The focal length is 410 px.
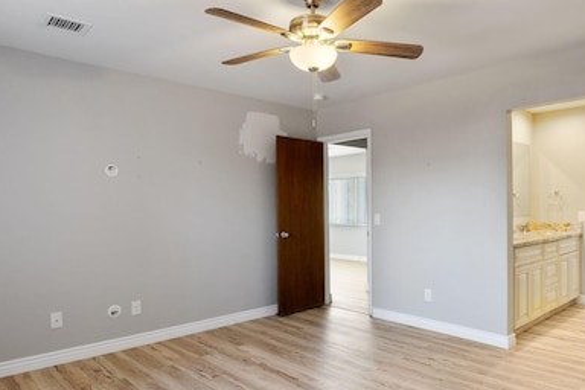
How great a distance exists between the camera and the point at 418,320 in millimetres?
4096

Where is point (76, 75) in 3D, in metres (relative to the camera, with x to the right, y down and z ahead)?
(-1.76, -0.98, 3.74)

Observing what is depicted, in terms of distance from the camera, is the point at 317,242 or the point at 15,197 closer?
the point at 15,197

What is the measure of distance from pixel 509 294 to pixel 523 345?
1.62 feet

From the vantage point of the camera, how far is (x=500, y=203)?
343 centimetres

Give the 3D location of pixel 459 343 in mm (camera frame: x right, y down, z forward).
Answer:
(1525, 1351, 3549)

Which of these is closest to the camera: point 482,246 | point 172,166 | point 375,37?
point 375,37

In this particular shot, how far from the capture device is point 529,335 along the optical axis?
3645mm

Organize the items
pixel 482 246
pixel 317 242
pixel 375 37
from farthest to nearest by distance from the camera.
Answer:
pixel 317 242 → pixel 482 246 → pixel 375 37

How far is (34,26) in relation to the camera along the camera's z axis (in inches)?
120

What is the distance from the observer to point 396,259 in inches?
171

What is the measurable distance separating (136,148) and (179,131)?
1.47 feet

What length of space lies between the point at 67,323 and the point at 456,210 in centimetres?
352

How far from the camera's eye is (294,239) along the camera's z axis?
487 cm

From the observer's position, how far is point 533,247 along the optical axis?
12.7 ft

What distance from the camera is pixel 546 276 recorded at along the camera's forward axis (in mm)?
4039

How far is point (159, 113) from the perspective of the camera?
415 centimetres

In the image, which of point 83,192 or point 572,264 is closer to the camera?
point 83,192

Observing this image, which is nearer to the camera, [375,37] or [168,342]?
[375,37]

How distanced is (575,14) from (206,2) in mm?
2269

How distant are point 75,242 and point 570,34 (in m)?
4.15

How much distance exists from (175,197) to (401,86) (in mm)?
2515

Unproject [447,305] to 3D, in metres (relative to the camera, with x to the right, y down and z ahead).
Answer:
(1.52, 1.08, 3.84)
